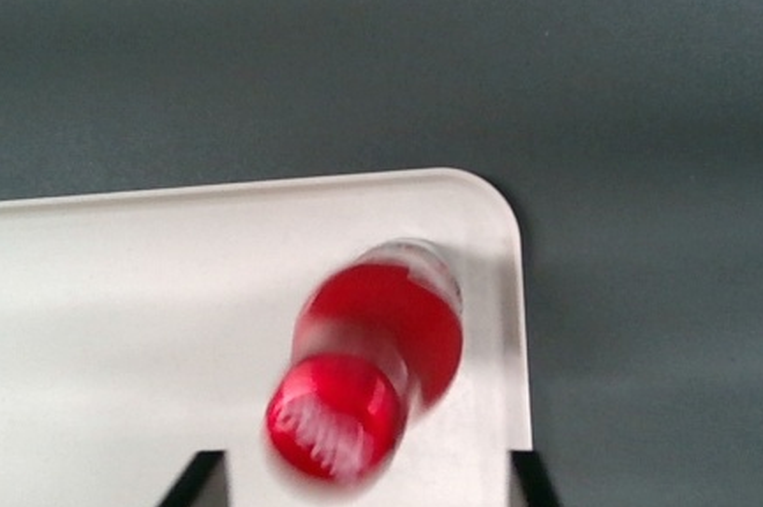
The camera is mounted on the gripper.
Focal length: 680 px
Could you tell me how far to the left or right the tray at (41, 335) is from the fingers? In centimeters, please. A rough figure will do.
16 cm to the left

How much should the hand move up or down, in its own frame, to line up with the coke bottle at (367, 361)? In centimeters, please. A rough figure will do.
2 cm up

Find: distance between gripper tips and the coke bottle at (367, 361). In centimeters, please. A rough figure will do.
3 cm

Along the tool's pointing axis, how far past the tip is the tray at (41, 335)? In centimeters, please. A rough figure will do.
17 cm

